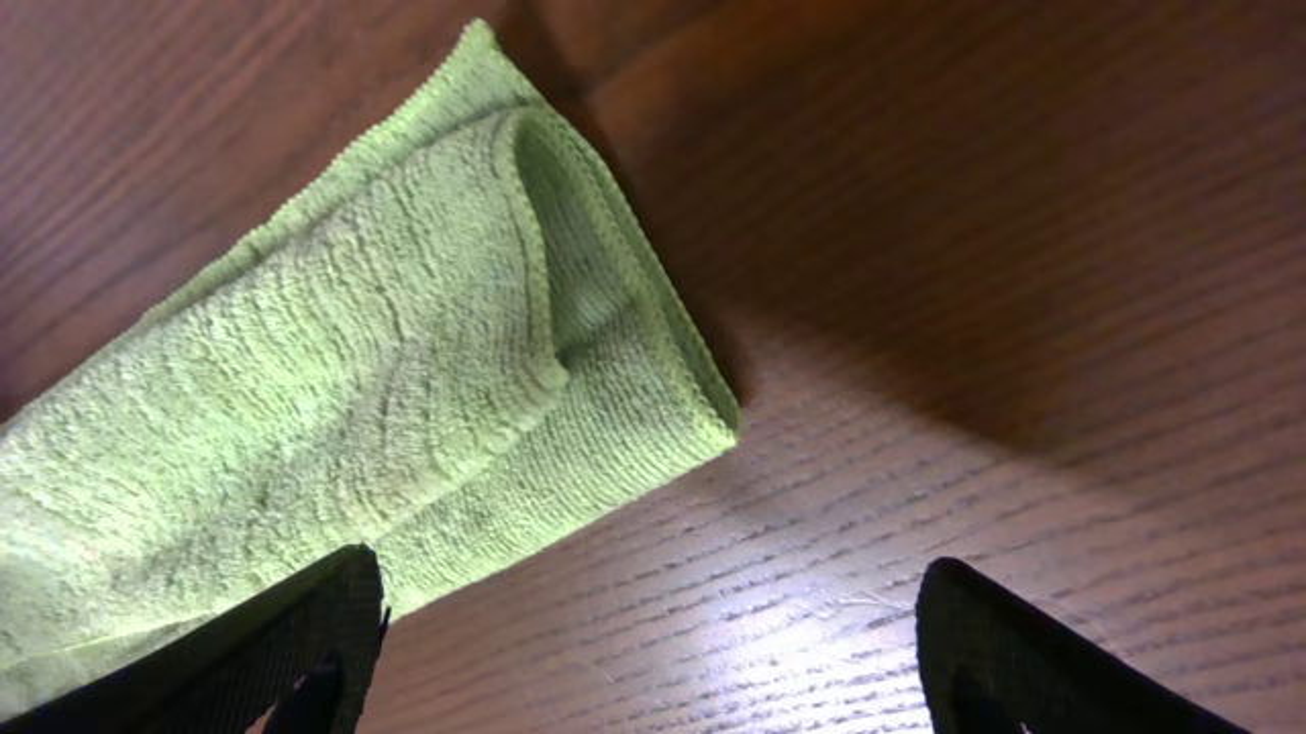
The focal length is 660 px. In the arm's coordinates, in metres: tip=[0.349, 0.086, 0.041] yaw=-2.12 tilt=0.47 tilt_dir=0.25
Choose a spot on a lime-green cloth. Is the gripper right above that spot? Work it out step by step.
Lime-green cloth: pixel (419, 380)
Spot straight below the gripper: (729, 502)
Offset right in the image ≈ -0.065 m
Offset up in the image ≈ 0.025 m
Image right, in the arm's axes = (cos(yaw), sin(yaw)) = (cos(-2.12), sin(-2.12)) = (-0.522, -0.853)
Image up, in the arm's axes = (-sin(yaw), cos(yaw)) = (0.853, -0.522)
Move = offset right × image right + offset up × image up = -0.065 × (-0.522, -0.853) + 0.025 × (0.853, -0.522) = (0.055, 0.042) m
Target = tip + move = (0.349, 0.086) + (0.055, 0.042) = (0.404, 0.128) m
Distance to move = √(0.055² + 0.042²) = 0.069 m
Lined up (within 0.02 m)? 0.069 ≥ 0.02, so no
